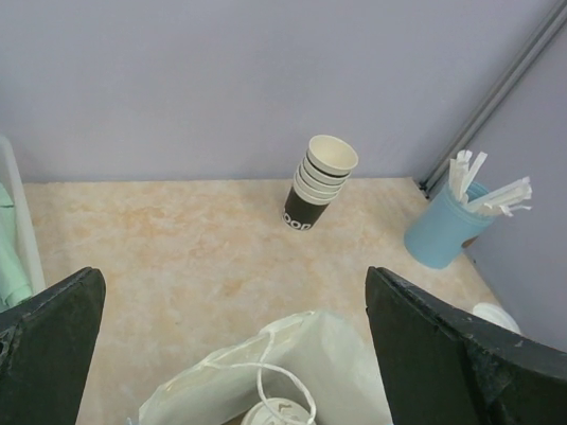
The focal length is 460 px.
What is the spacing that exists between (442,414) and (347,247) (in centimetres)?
82.0

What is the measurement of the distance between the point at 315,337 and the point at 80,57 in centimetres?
51.0

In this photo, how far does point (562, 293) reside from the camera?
3.019 feet

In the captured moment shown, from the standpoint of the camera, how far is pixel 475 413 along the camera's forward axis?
3.35 inches

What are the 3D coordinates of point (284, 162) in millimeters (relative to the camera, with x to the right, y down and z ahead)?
(-1, -104, 968)

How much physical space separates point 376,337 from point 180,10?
2.055 feet

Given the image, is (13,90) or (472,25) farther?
(472,25)

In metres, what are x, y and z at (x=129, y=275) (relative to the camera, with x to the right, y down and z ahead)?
(-0.245, 0.100, 0.706)

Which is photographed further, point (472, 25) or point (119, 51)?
point (472, 25)

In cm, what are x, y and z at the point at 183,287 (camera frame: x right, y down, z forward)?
(-16.2, 12.2, 72.5)

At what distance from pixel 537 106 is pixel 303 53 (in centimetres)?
49.3

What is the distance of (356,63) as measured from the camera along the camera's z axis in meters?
0.838

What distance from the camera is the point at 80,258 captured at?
2.275ft

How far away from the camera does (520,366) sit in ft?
0.247

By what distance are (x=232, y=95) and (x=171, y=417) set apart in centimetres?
54.2

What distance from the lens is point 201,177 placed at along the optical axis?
2.987ft

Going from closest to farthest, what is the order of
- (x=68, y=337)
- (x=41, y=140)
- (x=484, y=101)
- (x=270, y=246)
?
(x=68, y=337), (x=41, y=140), (x=270, y=246), (x=484, y=101)

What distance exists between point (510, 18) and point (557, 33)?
0.101 meters

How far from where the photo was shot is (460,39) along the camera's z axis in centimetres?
88.2

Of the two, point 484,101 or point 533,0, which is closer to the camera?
point 533,0

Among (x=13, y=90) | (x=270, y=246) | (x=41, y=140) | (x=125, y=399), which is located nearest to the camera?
(x=125, y=399)

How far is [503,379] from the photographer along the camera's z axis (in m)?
0.077

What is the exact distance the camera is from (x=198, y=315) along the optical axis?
0.700 metres
